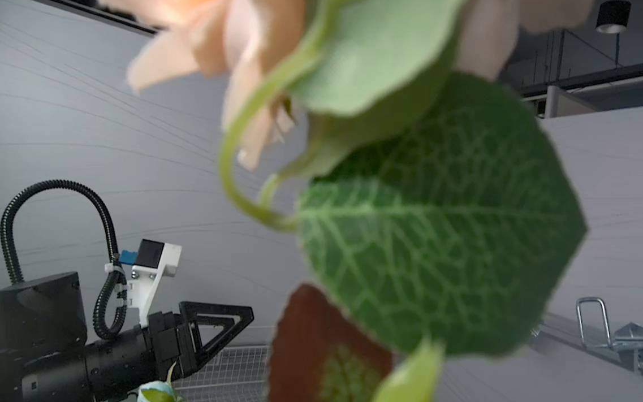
**Question:** The spot at pixel x=211, y=205 is how far from the camera? A rough figure will do. Reply in plain English.
**Answer:** The camera is separated from the spot at pixel x=211, y=205 by 0.81 meters.

**Question:** Compare the depth of the spot at pixel x=83, y=135 and the spot at pixel x=636, y=228; which is closer to the camera? Reply in plain English.
**Answer:** For the spot at pixel x=83, y=135 versus the spot at pixel x=636, y=228, closer to the camera is the spot at pixel x=636, y=228.

**Question:** Compute the norm of the vector from the spot at pixel x=211, y=205 to the spot at pixel x=624, y=126. A rough figure will do. Reply in plain English.
**Answer:** The direct distance between the spot at pixel x=211, y=205 and the spot at pixel x=624, y=126 works out to 0.81 meters.

**Question:** The spot at pixel x=575, y=297 is how far from the camera? A rough figure will do. Reply in plain English.
**Answer:** From where the picture was taken, the spot at pixel x=575, y=297 is about 0.69 meters away.

**Question:** please estimate depth for the spot at pixel x=98, y=181
A rough figure will do. Reply in plain English.
**Answer:** The camera's distance to the spot at pixel x=98, y=181 comes out to 0.72 meters.

